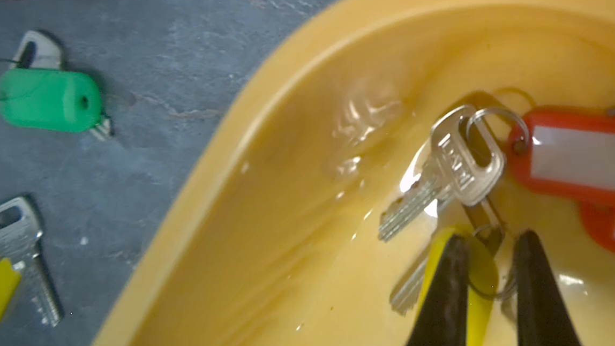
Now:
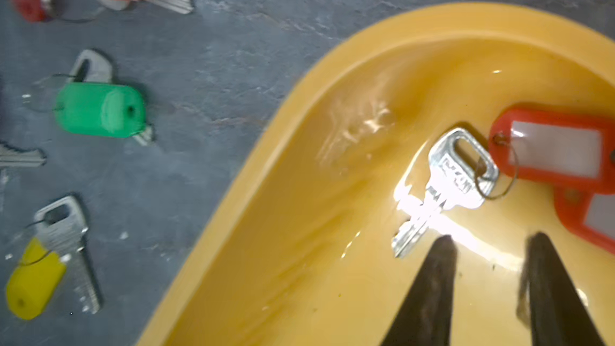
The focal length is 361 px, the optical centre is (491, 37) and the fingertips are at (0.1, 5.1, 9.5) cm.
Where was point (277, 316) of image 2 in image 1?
[261, 332]
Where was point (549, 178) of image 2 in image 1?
[575, 191]
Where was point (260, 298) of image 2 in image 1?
[239, 312]
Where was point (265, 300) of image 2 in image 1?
[245, 315]
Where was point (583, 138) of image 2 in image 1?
out of view
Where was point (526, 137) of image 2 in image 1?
[548, 145]
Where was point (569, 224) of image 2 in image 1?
[597, 237]
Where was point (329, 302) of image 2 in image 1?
[320, 317]
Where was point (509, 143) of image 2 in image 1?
[530, 152]
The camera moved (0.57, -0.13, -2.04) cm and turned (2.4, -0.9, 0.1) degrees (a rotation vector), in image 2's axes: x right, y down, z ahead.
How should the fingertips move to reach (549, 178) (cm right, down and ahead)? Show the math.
Match in image 1: (575, 191)
Lens distortion: small
Corrected for the turn = (575, 191) rotated by (-2.4, 0.9, -0.1) degrees = (583, 210)
Shift in x = 583 − 549 = 34 px
Pixels from centre = 583 − 491 = 92 px
Depth = (focal length × move right − pixels from centre × move ahead) ÷ shift = (361 × 0.57 − 92 × (-2.04)) ÷ 34 = (205.77 − (-187.68)) ÷ 34 = 393.45 ÷ 34 = 11.6 cm
Right of the camera ≈ 1.9 cm
Down from the camera ≈ 4.2 cm
Offset = (right, down, depth) − fingertips = (1.9, 4.2, 11.6) − (0.1, 5.1, 9.5) = (1.8, -0.9, 2.1) cm
Between the fingers? no
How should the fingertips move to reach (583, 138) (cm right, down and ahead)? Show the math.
Match in image 1: out of view, so can't triangulate
Estimated depth ≈ 11.4 cm
Right of the camera ≈ 2.9 cm
Down from the camera ≈ 3.0 cm
Offset = (right, down, depth) − fingertips = (2.9, 3.0, 11.4) − (0.1, 5.1, 9.5) = (2.8, -2.1, 1.9) cm
Between the fingers? no
